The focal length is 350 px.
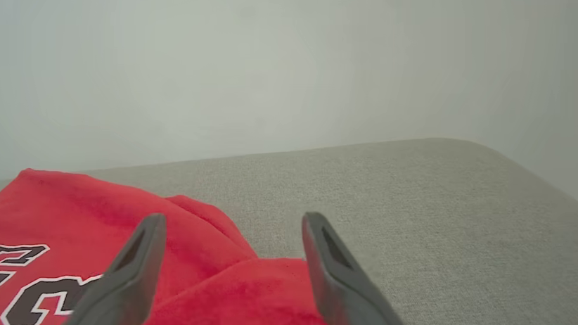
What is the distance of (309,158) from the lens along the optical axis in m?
0.451

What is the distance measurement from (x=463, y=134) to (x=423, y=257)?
18.29 inches

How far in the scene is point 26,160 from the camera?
576 mm

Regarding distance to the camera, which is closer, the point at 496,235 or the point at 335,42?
the point at 496,235

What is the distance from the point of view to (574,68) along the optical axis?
642mm

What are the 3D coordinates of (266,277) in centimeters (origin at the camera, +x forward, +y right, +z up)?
(20.1, -1.3, -6.9)

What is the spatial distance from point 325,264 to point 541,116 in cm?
72.8

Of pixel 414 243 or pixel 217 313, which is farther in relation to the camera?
pixel 414 243

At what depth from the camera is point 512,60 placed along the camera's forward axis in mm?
626

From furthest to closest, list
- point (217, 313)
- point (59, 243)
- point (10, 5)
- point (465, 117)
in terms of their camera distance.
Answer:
point (465, 117) → point (10, 5) → point (59, 243) → point (217, 313)

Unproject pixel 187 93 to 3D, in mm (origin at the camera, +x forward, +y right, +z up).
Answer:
(579, -168, 115)

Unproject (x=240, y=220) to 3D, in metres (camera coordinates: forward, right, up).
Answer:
(0.305, -0.043, -0.052)

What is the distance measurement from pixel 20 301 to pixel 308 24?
1.704 ft

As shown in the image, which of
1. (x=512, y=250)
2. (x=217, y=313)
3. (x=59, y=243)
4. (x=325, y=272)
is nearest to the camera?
(x=325, y=272)

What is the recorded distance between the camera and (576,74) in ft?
2.120

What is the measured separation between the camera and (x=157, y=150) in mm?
605

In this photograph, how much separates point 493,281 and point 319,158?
24.7 cm

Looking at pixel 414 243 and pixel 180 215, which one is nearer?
pixel 180 215

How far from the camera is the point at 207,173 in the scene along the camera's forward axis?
16.11 inches

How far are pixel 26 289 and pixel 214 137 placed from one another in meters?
0.433

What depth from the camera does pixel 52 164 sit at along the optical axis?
58.5 cm

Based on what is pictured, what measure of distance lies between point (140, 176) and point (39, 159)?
12.65 inches

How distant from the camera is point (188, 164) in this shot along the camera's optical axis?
44.4cm
